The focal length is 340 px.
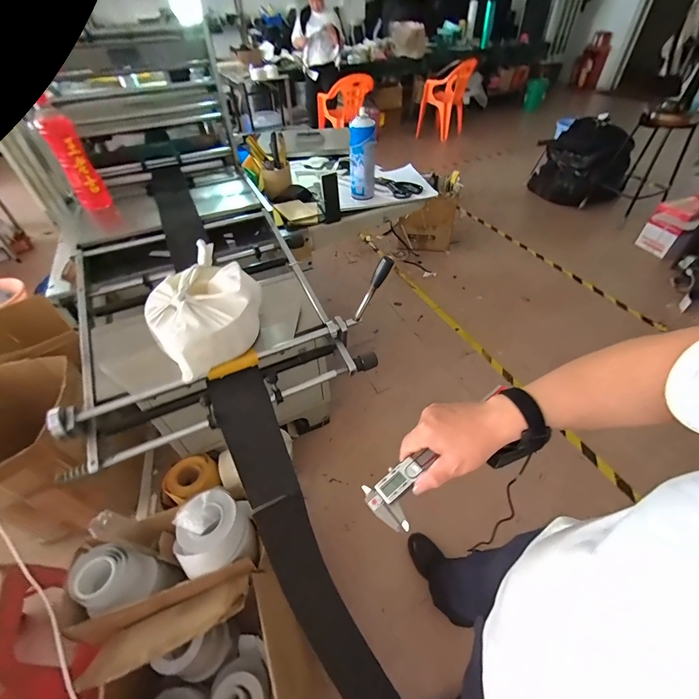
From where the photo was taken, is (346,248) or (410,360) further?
(346,248)

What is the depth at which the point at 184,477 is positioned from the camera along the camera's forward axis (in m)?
1.139

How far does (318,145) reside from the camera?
1.297 metres

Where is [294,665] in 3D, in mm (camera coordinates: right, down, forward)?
(-129, 742, 802)

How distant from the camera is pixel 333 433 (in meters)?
1.496

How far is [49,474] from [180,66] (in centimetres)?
127.3

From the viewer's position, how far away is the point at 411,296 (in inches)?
84.07

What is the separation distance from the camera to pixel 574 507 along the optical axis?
1257 millimetres

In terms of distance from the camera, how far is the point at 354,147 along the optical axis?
0.849m

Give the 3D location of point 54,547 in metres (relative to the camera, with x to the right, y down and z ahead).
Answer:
(-1.059, 0.711, 1.224)

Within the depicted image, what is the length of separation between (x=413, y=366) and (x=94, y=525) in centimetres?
136.3

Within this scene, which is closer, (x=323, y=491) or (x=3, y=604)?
(x=3, y=604)

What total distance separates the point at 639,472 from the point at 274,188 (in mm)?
1573

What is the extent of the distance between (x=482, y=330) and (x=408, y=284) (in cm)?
55.0

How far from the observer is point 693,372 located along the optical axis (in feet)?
0.963

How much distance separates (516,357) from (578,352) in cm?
33.3

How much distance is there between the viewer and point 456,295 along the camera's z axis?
2204mm

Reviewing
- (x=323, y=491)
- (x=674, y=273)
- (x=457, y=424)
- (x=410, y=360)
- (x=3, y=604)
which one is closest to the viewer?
(x=457, y=424)

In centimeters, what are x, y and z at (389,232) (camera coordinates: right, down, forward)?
(28.8, -84.1, 246.0)

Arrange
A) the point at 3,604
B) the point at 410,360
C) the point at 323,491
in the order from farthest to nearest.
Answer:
1. the point at 410,360
2. the point at 323,491
3. the point at 3,604

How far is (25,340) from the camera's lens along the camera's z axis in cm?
138.4

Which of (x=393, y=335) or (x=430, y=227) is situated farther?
(x=430, y=227)

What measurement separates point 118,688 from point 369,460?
36.95 inches
